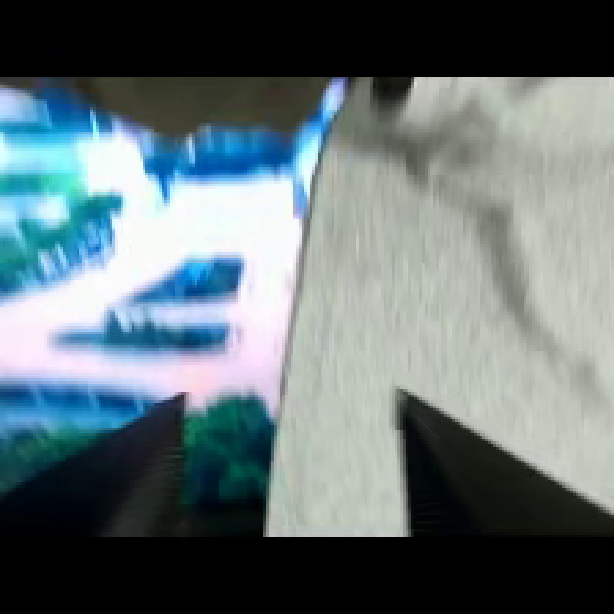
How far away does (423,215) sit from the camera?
0.300 metres

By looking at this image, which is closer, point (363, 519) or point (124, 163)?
point (124, 163)

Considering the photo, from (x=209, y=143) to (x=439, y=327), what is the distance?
14.3 cm

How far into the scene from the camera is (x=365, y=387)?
332 mm

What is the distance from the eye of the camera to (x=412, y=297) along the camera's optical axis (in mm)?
316

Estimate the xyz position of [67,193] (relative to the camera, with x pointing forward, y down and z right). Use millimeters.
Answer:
(265, -50, -88)

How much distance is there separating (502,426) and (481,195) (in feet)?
0.427

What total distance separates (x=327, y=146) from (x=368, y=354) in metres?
0.104

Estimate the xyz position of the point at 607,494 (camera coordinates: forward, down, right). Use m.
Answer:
(0.389, 0.105, 0.189)

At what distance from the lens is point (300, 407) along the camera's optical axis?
0.330 metres

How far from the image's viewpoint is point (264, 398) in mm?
325

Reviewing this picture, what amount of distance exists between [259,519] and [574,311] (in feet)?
0.643

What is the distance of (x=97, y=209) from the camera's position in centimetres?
27.1

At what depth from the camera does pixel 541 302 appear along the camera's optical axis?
12.92 inches

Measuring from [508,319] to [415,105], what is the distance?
119 millimetres

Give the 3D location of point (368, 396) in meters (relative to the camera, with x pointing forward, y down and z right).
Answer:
(0.334, 0.040, 0.042)

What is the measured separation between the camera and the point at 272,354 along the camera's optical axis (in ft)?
1.039

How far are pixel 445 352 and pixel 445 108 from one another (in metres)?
0.119

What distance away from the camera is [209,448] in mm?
330
